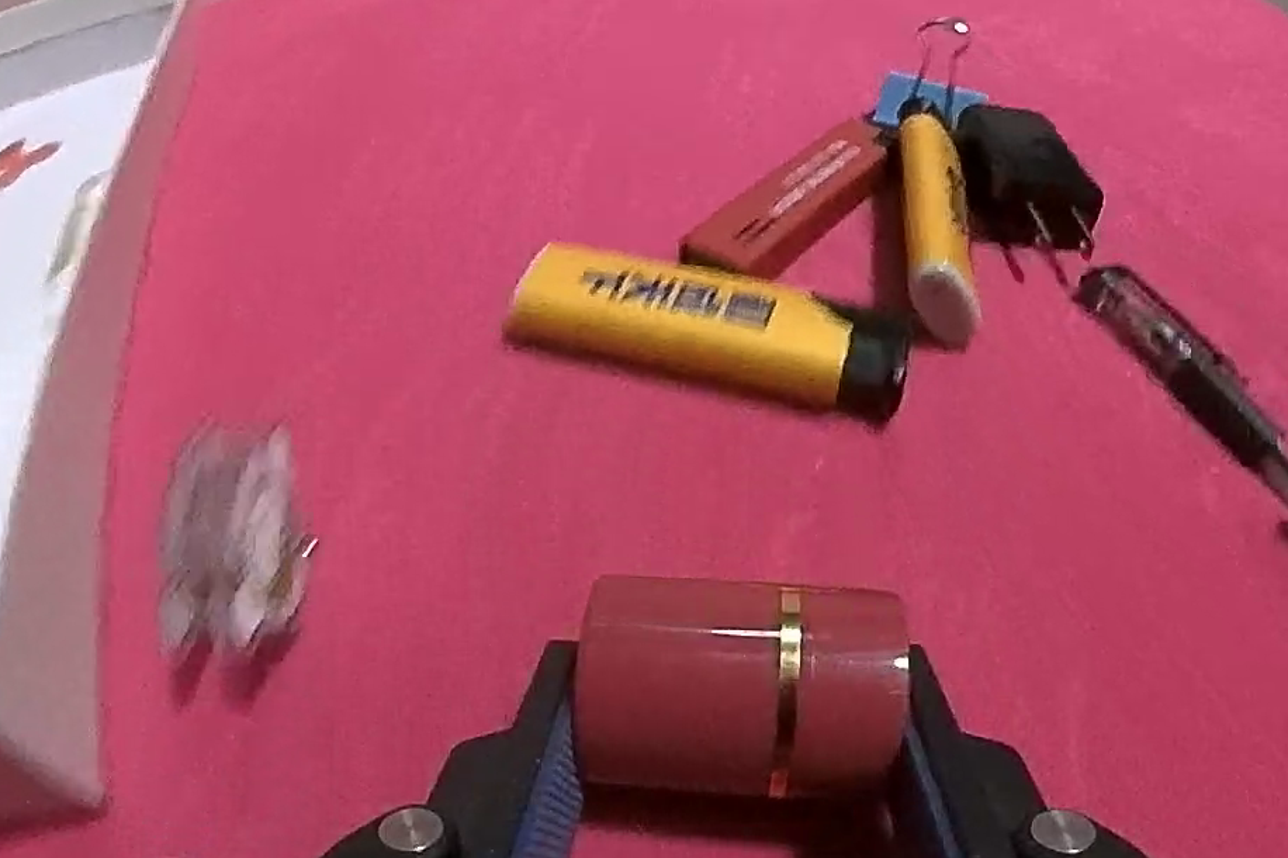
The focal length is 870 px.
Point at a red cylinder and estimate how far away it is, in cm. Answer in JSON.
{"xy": [706, 684], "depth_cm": 10.1}
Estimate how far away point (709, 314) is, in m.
0.165
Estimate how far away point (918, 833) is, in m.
0.089
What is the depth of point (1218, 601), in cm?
14.7
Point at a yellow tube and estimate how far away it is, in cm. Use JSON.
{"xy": [658, 315], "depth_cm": 16.5}
